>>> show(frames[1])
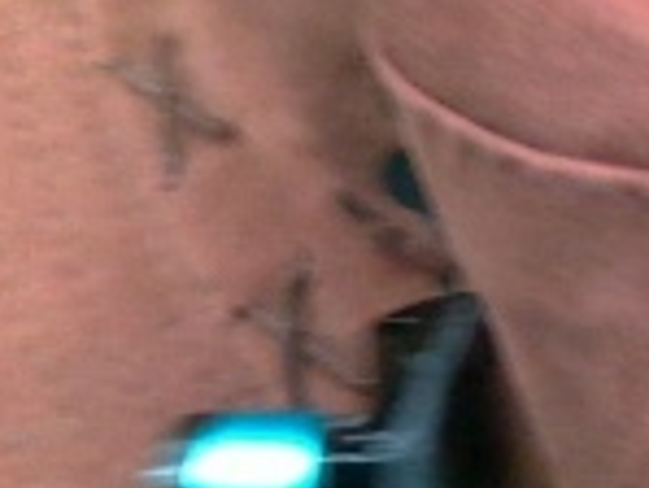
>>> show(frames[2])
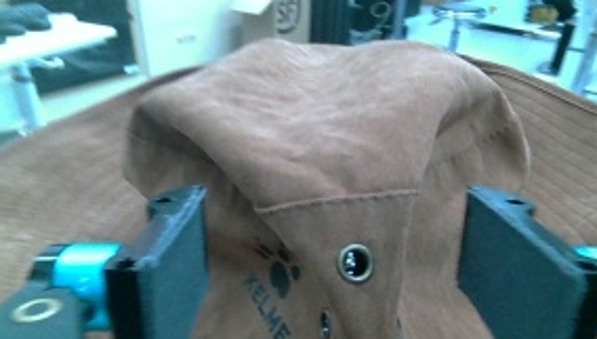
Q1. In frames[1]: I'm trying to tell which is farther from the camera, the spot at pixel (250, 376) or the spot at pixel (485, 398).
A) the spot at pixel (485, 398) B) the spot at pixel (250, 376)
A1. B)

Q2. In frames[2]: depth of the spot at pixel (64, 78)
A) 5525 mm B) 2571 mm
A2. B)

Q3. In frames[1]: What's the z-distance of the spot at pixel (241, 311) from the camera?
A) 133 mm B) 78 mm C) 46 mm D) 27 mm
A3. A)

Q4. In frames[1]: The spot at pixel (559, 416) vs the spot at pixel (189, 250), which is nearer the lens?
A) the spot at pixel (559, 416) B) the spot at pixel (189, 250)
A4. A)

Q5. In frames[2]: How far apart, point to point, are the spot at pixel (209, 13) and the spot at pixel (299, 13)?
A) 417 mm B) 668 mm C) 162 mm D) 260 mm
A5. B)

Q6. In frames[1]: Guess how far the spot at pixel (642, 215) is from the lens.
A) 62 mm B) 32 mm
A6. A)

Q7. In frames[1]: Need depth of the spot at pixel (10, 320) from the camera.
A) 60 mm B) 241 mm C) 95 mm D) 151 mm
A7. D)

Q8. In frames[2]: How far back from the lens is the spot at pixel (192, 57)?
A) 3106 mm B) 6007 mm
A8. A)

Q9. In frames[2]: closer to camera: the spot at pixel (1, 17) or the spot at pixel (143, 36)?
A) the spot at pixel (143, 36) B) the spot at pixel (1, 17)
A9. B)

